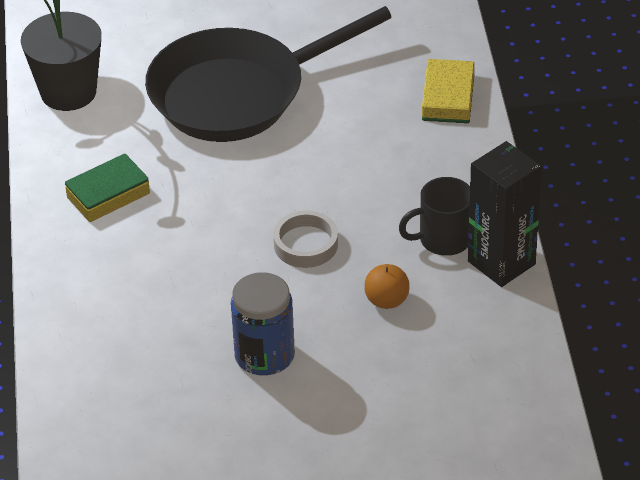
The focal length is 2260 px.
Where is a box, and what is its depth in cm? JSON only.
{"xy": [504, 213], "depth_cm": 310.0}
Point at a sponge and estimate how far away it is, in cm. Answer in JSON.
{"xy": [448, 91], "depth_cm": 345.5}
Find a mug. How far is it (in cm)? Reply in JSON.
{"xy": [441, 216], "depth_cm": 319.7}
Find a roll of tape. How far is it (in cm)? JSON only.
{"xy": [310, 256], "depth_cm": 322.5}
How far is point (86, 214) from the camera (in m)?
3.31
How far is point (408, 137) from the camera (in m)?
3.43
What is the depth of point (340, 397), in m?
3.07
